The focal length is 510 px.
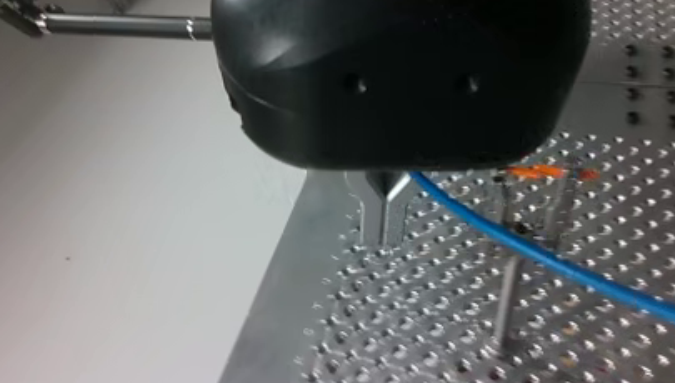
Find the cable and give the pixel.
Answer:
[529, 245]

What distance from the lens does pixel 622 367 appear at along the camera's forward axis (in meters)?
0.294

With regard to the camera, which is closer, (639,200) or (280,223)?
(639,200)

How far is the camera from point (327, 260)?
378 millimetres

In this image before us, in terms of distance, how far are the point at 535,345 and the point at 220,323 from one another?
222 millimetres

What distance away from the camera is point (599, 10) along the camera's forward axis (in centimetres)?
51.2

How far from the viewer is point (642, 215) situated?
1.166 ft

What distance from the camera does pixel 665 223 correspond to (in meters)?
0.348

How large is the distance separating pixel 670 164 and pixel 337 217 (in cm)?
25.6

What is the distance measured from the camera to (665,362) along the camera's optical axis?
29.3 cm

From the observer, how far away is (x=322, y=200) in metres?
0.416

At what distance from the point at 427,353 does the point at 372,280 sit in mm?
66

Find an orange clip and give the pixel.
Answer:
(537, 170)

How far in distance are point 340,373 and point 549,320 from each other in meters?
0.137

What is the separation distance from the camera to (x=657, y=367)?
29.0 centimetres

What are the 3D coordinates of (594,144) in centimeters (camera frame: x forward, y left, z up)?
(40.4, -20.5, 3.8)

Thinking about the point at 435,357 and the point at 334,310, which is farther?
the point at 334,310

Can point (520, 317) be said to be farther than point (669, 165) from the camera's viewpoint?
No

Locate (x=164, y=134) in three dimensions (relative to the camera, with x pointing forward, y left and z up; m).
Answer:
(0.538, 0.182, 0.060)

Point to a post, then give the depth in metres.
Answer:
(507,273), 0.250 metres
